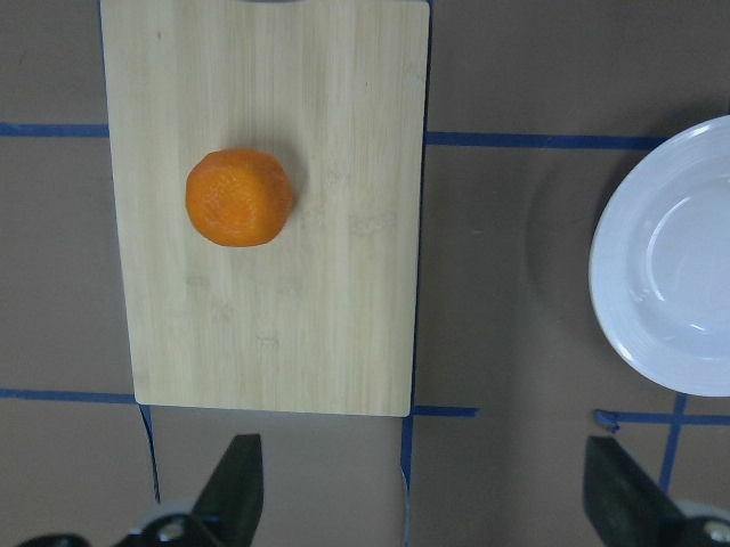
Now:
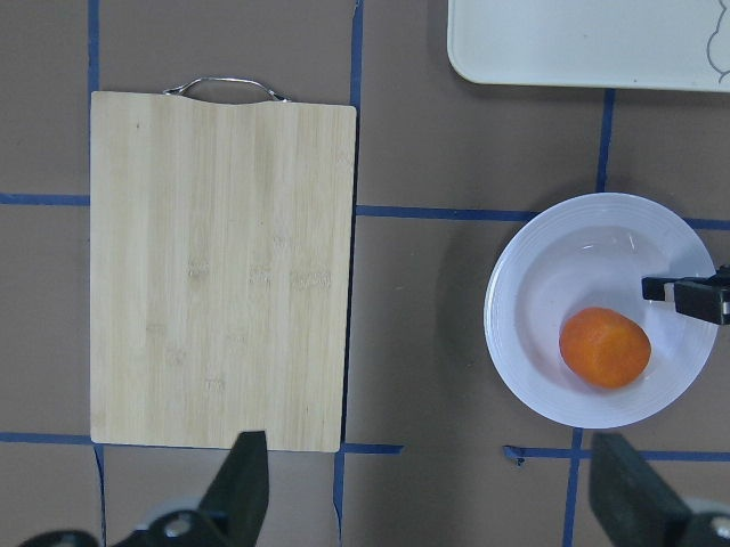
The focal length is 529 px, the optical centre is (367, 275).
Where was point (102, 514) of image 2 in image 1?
[154, 475]
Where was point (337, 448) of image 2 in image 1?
[405, 412]
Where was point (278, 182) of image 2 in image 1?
[333, 104]
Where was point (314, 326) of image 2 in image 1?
[378, 278]
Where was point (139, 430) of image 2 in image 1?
[187, 391]
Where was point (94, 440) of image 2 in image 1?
[138, 401]
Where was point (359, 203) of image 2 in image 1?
[431, 129]
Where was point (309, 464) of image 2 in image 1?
[374, 427]
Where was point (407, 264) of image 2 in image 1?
[491, 203]
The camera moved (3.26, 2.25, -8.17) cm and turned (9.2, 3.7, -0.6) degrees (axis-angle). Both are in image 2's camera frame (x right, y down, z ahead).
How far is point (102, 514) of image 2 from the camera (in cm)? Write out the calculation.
In image 1: (154, 475)
Lens distortion: small
Without the rotation = (154, 475) rotated by (-9.2, -3.7, 0.6) degrees = (91, 585)
Parallax in y = 585 − 514 = 71 px
Pixels from centre = 585 − 275 = 310 px
Depth = (focal length × move down − pixels from centre × move ahead) / parallax = (529 × 2.25 − 310 × (-8.17)) / 71 = (1190.25 − (-2532.7)) / 71 = 3722.95 / 71 = 52.4 cm
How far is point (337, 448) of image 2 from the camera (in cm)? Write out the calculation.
In image 1: (405, 412)
Lens distortion: small
Without the rotation = (405, 412) rotated by (-9.2, -3.7, 0.6) degrees = (370, 507)
Parallax in y = 507 − 448 = 59 px
Pixels from centre = 507 − 275 = 232 px
Depth = (focal length × move down − pixels from centre × move ahead) / parallax = (529 × 2.25 − 232 × (-8.17)) / 59 = (1190.25 − (-1895.44)) / 59 = 3085.69 / 59 = 52.3 cm
